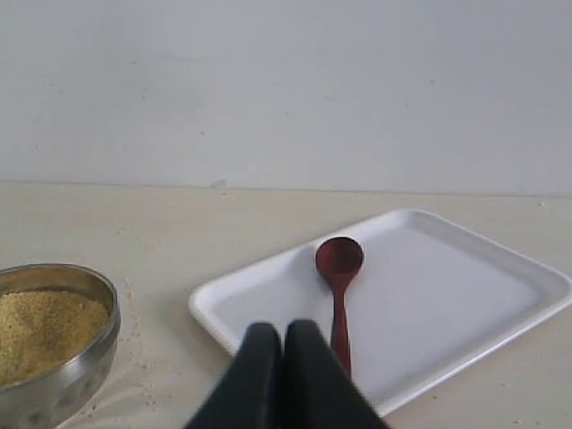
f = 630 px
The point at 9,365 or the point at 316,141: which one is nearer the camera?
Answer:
point at 9,365
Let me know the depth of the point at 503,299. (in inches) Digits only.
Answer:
19.8
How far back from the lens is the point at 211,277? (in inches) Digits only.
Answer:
21.9
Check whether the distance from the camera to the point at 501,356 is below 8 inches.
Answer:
no
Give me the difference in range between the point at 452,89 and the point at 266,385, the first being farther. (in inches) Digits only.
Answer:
20.9
